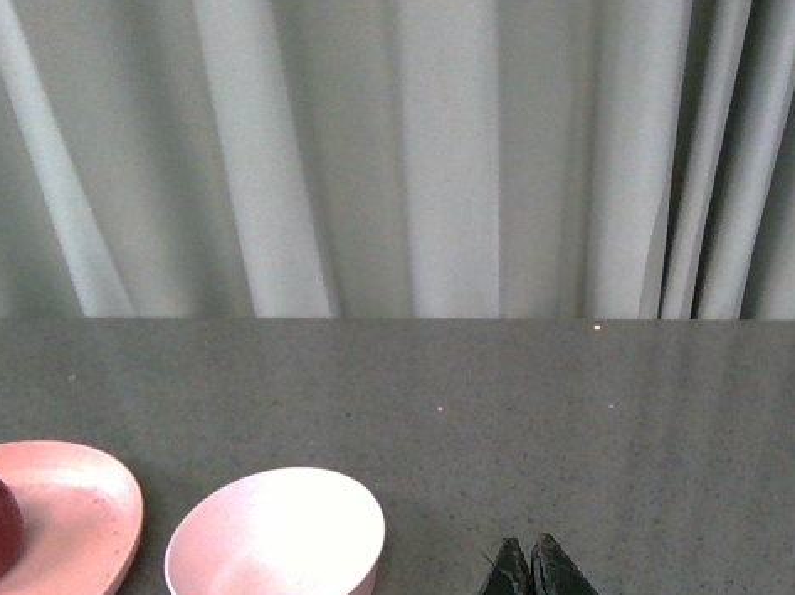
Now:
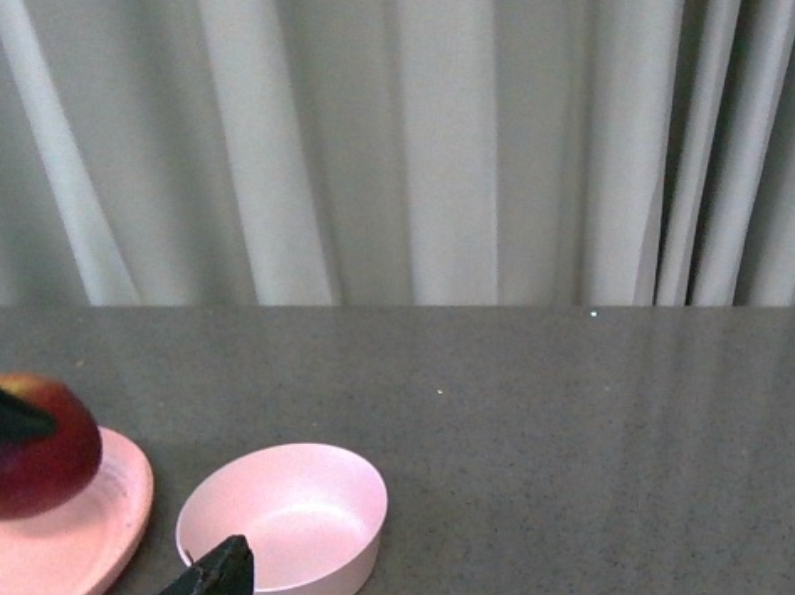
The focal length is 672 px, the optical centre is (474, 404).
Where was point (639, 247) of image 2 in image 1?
[644, 260]
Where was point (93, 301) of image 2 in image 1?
[86, 312]
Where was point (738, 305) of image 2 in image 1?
[745, 318]
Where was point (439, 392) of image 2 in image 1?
[439, 409]
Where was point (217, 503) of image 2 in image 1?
[207, 533]
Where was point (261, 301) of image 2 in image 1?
[257, 313]
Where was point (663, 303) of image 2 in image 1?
[668, 316]
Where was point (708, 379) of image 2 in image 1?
[715, 396]
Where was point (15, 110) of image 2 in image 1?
[7, 117]
